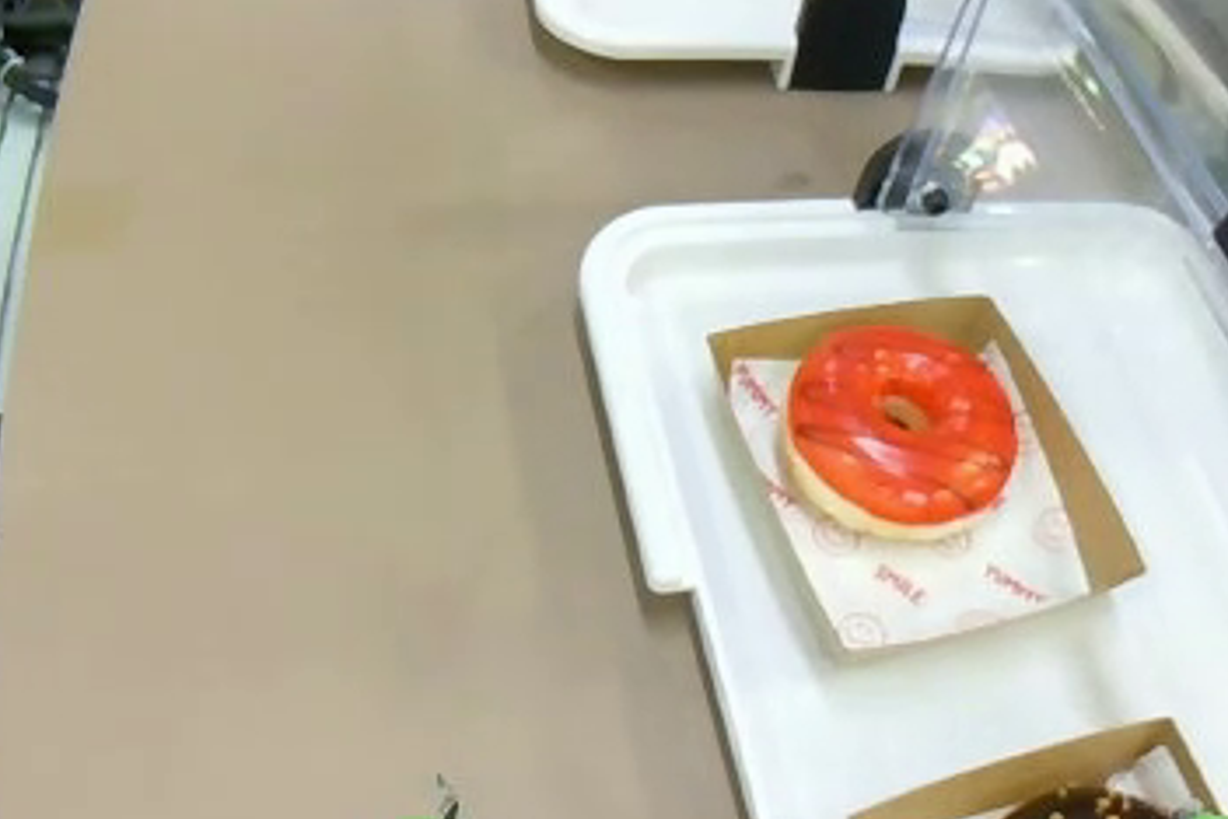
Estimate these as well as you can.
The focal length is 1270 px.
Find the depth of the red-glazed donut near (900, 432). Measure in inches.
18.5 inches
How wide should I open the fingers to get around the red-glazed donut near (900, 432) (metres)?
0.088 metres
